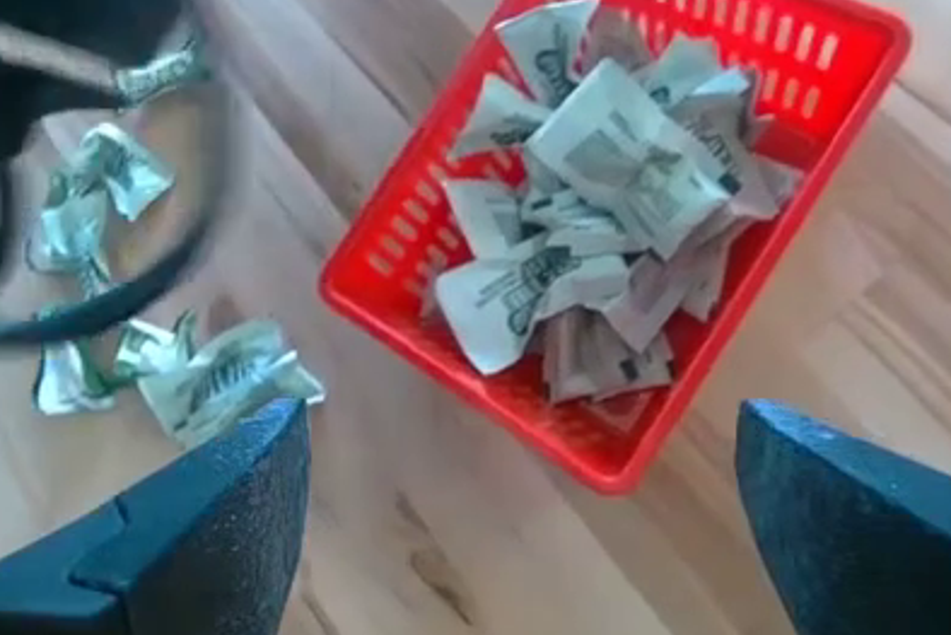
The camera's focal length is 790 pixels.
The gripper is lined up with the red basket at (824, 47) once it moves 10 cm to the right and 4 cm up.
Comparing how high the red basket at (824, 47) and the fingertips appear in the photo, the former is higher.
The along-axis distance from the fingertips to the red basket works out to 15 cm.
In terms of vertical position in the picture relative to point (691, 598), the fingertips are further up.
